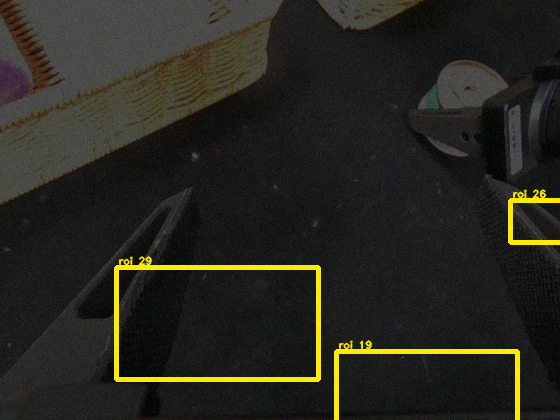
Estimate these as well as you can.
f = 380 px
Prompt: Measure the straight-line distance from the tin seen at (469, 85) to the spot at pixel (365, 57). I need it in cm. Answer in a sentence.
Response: From the tin seen at (469, 85) to the spot at pixel (365, 57) it is 8.6 centimeters.

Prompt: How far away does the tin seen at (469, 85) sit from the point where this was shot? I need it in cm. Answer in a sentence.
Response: From the lens, the tin seen at (469, 85) is about 27.0 centimeters away.

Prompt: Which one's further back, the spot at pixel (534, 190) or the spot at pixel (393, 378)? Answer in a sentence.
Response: Of the spot at pixel (534, 190) and the spot at pixel (393, 378), the more remote from the camera is the spot at pixel (534, 190).

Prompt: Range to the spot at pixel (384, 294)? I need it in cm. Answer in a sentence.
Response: From the lens, the spot at pixel (384, 294) is about 24.0 centimeters away.

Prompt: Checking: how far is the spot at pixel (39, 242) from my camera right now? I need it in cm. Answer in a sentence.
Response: The estimated depth of the spot at pixel (39, 242) from the camera is 22.2 centimeters.

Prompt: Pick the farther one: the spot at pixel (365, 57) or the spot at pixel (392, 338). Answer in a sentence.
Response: From the camera's viewpoint, the farther of the spot at pixel (365, 57) and the spot at pixel (392, 338) is the spot at pixel (365, 57).

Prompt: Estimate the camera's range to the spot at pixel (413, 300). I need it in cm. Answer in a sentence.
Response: Seen from the camera, the spot at pixel (413, 300) lies at a depth of 24.1 centimeters.

